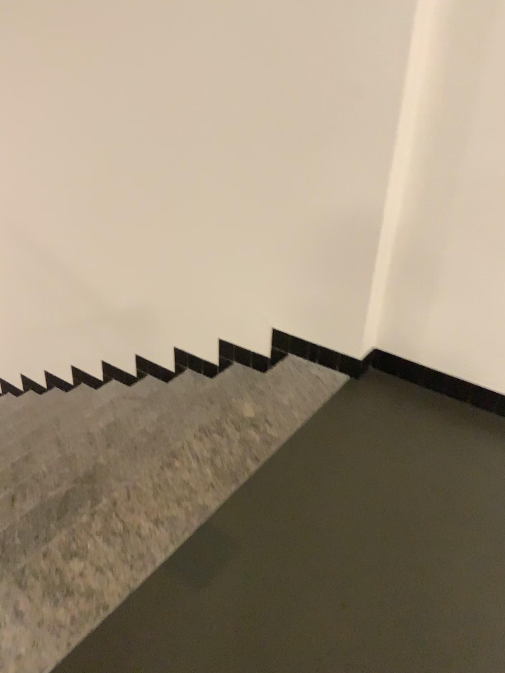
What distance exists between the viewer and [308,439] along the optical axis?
2.06 meters

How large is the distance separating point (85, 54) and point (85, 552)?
84.2 inches

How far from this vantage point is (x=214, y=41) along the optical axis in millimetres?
2181

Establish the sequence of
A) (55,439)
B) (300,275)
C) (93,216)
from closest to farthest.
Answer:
(300,275) < (55,439) < (93,216)

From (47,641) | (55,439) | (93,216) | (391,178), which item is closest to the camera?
(47,641)

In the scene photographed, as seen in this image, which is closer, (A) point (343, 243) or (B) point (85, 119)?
(A) point (343, 243)

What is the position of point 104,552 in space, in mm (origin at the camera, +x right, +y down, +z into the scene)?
(-416, 604, 1612)

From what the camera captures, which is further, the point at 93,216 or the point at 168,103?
the point at 93,216

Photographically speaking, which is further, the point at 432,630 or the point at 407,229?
the point at 407,229

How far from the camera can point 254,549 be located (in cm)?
164

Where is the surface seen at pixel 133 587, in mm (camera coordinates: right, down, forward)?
(-314, 662, 1520)

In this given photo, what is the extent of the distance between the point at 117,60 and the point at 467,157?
1548 mm

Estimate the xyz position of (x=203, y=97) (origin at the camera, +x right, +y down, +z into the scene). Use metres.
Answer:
(-0.20, -0.97, 2.31)

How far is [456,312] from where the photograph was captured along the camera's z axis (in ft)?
7.15

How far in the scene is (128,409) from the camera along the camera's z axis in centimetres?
275

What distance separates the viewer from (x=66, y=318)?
3.53 m

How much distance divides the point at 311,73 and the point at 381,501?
4.82 feet

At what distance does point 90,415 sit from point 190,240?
103 centimetres

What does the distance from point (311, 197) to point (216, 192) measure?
0.47 metres

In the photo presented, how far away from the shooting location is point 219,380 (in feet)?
8.30

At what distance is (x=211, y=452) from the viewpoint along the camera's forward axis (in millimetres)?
1984

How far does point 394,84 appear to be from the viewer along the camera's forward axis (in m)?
1.89

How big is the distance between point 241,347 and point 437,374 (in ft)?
3.01
